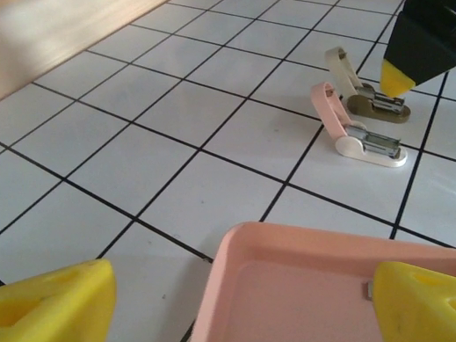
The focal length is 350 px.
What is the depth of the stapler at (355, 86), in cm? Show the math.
True size ~ 9.9 cm
Edge pixels: (327, 63), (397, 122)
Size in the image = sqrt((397 - 327)**2 + (122 - 63)**2) = 92 px
Distance = focal length * true size / size in the image = 350 * 9.9 / 92 = 37.7 cm
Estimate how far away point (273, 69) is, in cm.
47.0
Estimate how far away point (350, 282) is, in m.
0.253
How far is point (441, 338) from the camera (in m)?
0.064
